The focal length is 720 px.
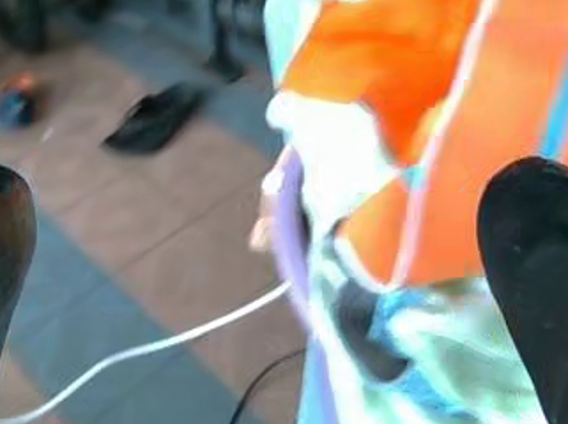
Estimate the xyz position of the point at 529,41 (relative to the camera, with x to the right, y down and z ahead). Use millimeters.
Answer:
(94, -66, 282)

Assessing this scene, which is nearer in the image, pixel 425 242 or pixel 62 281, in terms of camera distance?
pixel 425 242

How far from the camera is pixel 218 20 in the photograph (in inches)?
54.31

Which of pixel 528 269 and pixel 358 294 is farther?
pixel 358 294

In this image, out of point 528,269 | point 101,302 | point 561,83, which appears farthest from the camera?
point 101,302

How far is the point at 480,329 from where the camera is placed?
0.297 meters

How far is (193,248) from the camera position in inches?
45.09

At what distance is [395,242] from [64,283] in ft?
3.030

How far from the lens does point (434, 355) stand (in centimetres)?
30.4

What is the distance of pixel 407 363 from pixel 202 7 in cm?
116.0

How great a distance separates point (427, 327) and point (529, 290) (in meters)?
0.208

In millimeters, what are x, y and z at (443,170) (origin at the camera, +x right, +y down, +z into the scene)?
(59, -16, 277)

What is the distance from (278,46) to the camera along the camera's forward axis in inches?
21.36

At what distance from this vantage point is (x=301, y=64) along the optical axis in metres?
0.378

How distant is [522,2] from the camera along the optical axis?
11.40 inches

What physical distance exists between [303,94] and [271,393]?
691 mm

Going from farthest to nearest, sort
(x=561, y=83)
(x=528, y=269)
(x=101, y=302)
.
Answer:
(x=101, y=302) > (x=561, y=83) > (x=528, y=269)

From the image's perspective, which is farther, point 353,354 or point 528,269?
point 353,354

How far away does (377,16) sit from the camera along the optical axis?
353mm

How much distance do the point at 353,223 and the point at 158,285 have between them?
834mm

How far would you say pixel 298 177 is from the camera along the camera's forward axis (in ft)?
1.320

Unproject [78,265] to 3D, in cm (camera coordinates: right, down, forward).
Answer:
(-32.8, 8.6, 113.6)

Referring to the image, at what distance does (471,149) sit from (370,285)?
0.230 ft
